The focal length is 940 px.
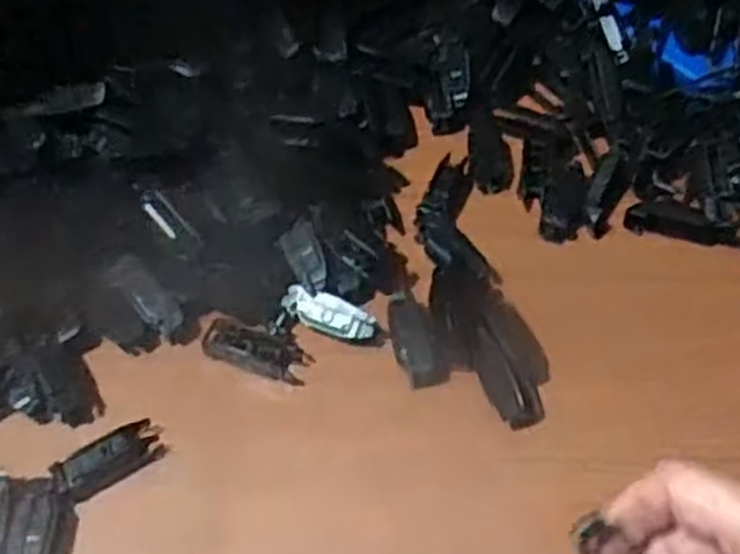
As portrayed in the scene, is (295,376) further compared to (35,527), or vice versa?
(295,376)

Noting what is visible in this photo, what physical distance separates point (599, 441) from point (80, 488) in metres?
0.236

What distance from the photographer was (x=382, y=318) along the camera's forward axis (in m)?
0.468

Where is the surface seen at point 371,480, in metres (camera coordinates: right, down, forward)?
(0.001, 0.093, 0.426)

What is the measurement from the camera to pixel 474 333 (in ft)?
1.475

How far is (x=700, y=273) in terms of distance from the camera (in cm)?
47.8

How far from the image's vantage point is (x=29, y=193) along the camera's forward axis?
1.542ft

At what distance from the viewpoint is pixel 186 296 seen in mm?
471

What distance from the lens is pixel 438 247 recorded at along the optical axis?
1.583ft

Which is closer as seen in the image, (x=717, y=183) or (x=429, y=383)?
(x=429, y=383)

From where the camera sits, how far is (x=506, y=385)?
1.425ft

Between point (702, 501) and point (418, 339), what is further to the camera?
point (418, 339)

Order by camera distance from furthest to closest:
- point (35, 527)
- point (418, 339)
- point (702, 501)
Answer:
point (418, 339) > point (35, 527) > point (702, 501)

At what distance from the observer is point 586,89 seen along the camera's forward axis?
1.817ft

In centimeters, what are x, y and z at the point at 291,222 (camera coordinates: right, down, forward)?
(-4.0, -2.8, 48.0)

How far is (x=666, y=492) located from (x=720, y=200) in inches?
9.59

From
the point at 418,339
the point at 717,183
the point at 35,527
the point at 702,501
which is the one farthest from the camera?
the point at 717,183

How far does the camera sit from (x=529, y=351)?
450 millimetres

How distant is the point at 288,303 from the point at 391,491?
10.7cm

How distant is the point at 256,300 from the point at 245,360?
31 millimetres

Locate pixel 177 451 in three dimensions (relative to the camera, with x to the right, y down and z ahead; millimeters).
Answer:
(-89, 82, 436)

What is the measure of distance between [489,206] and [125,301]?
0.659 ft

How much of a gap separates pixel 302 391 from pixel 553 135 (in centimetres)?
20.8
